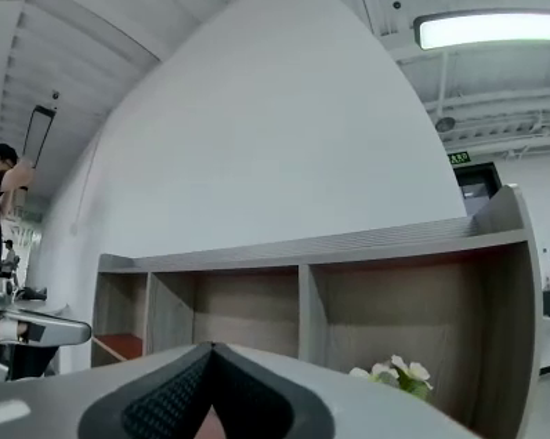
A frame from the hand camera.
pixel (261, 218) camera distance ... 44.7 cm
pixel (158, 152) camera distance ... 74.6 cm
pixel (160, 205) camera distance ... 62.9 cm
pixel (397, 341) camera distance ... 28.1 cm
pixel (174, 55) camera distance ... 106.4 cm
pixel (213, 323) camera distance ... 41.1 cm
